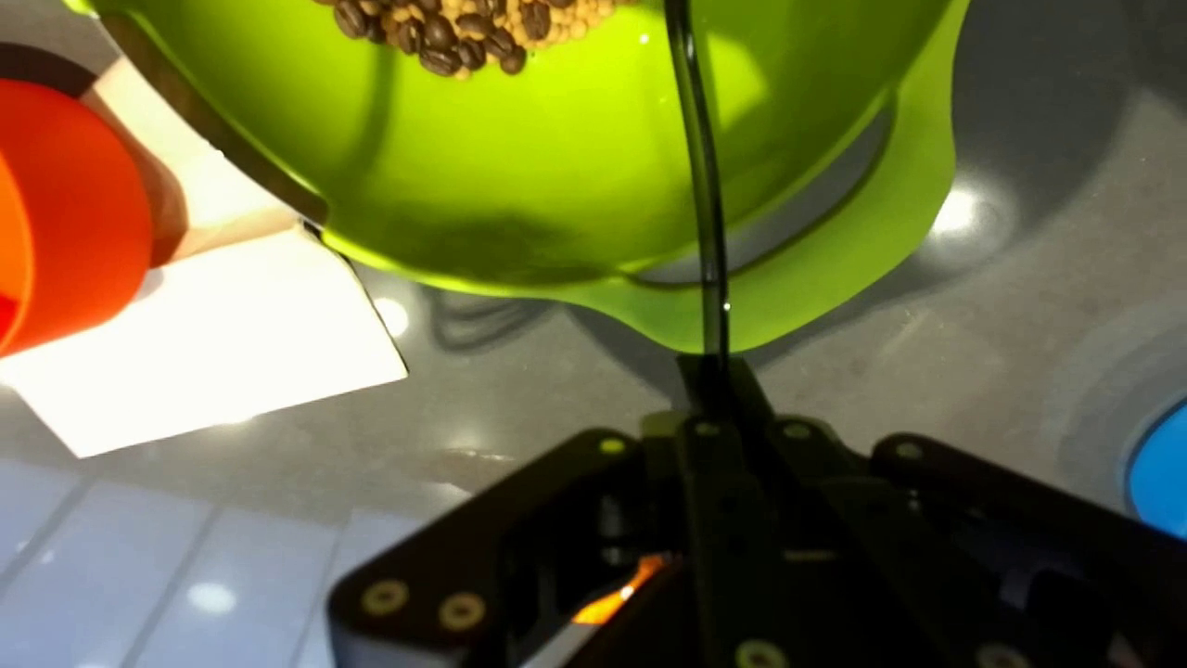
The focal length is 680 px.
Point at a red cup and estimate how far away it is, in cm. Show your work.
Location: (82, 213)
Edge pixels: (76, 96), (76, 331)
Span in the image = 331 - 96 = 235 px
Real span: about 7.6 cm
Depth = focal length * real span / span in the image = 680 * 7.6 / 235 = 22.0 cm
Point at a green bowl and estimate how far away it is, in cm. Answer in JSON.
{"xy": [528, 177], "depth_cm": 20.9}
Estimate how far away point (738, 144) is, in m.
0.190
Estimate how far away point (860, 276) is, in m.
0.172
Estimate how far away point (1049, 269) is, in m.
0.272
